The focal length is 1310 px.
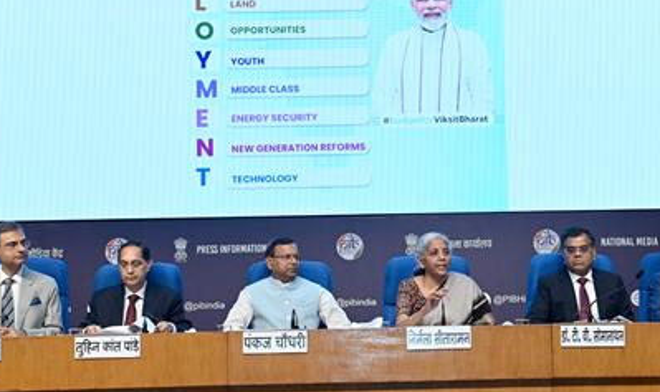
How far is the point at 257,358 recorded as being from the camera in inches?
198

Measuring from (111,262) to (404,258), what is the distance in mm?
2190

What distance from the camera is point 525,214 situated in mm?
7739

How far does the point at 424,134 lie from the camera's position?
7.77m

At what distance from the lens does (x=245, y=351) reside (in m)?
5.03

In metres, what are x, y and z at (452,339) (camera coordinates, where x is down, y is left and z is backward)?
(0.55, -0.47, -5.02)

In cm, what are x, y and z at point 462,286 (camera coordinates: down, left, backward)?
(39, -57, -563)

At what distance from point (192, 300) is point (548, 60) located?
8.39ft

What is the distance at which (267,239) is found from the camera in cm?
779

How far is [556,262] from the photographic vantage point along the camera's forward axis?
6147 millimetres

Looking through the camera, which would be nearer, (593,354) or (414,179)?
(593,354)

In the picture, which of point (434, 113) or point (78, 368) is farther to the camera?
point (434, 113)

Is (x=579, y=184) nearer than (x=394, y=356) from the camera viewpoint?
No

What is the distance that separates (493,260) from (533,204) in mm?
407

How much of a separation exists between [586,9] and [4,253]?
12.5ft

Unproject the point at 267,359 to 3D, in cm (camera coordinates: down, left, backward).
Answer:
(62, 24, -503)

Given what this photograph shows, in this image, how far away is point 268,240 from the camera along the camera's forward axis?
7776 millimetres

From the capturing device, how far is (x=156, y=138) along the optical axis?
7801 mm

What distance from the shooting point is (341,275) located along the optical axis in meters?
7.78

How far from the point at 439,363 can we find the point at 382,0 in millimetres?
3352

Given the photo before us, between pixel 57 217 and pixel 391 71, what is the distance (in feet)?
7.04
